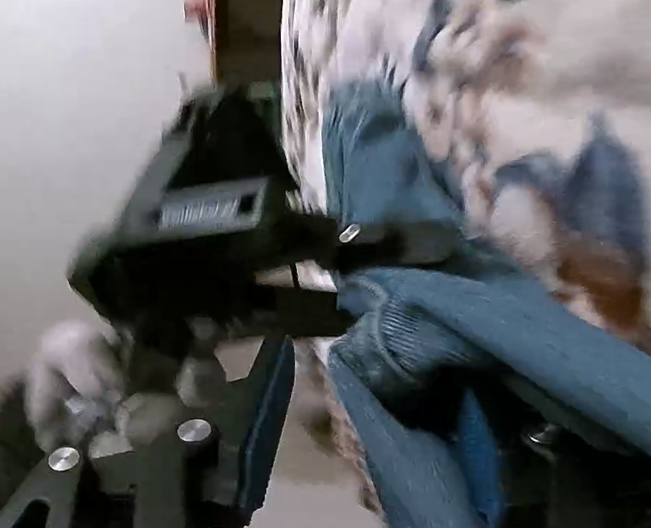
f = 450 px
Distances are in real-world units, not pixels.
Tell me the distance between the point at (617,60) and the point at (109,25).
2.57 meters
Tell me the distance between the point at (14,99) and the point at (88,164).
0.62 meters
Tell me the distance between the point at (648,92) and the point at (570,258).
0.08 meters
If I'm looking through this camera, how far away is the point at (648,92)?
0.10 meters
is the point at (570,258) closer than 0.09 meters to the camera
nope
